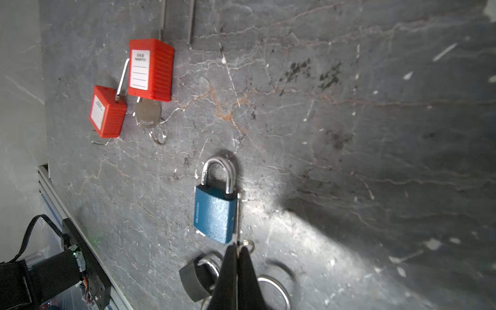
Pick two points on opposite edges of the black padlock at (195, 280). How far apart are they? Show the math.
Actual span ≈ 3.1 cm
Edges: (184, 288), (210, 271)
Span in pixels = sqrt((210 - 184)^2 + (288 - 271)^2) = 31 px
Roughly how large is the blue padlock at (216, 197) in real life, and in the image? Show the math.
Actual span ≈ 6.2 cm
Edges: (214, 239), (218, 156)
Span in pixels = sqrt((218 - 214)^2 + (239 - 156)^2) = 83 px
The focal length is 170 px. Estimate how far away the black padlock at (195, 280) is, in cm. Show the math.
Depth = focal length * actual span / span in pixels = 170 * 3.1 / 31 = 17.0 cm
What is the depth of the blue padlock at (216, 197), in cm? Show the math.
Depth = focal length * actual span / span in pixels = 170 * 6.2 / 83 = 12.7 cm
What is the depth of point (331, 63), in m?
0.096
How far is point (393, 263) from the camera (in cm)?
9.2
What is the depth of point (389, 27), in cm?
8.3
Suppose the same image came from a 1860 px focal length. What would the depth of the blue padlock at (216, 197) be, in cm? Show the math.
Depth = focal length * actual span / span in pixels = 1860 * 6.2 / 83 = 138.9 cm
